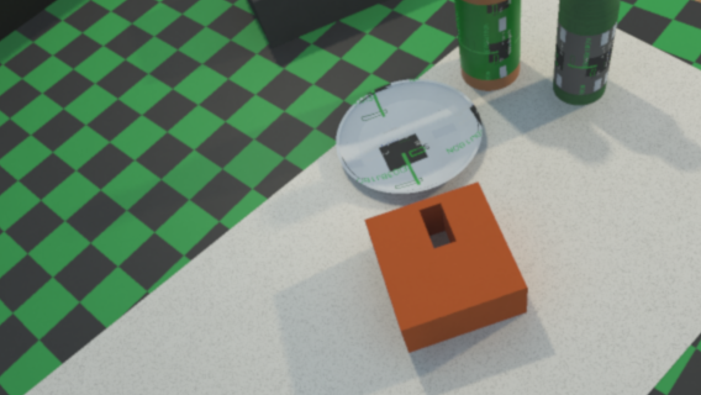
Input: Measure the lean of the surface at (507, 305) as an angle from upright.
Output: 0°.
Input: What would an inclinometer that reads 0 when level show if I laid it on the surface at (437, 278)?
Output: 0°.
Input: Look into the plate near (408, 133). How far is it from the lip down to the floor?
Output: 0.8 cm.
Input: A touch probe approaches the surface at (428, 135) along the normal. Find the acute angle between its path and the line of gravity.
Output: 0°.
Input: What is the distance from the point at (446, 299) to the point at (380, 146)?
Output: 20.4 cm.
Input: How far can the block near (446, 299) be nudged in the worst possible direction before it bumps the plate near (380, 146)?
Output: 3.3 cm.
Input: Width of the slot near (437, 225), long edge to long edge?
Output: 1.9 cm.
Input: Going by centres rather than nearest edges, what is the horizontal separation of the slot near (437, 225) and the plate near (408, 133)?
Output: 13.3 cm.
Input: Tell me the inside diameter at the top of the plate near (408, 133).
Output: 13.7 cm.
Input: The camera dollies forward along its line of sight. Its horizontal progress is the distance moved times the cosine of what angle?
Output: 53°.
